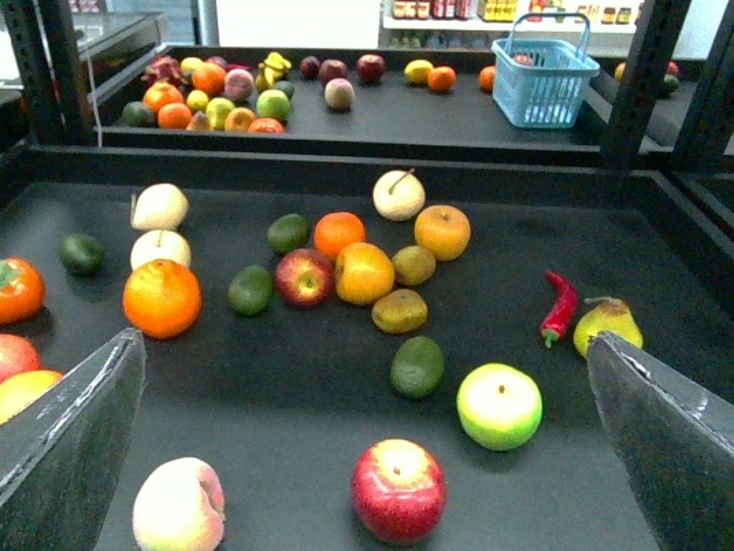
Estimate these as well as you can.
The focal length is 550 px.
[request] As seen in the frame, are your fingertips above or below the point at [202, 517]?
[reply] above
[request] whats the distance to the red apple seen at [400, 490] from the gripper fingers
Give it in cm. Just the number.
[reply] 40.3
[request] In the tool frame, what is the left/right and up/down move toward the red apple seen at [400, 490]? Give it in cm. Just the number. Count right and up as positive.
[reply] 5.9, -34.2
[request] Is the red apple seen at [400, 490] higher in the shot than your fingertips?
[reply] no
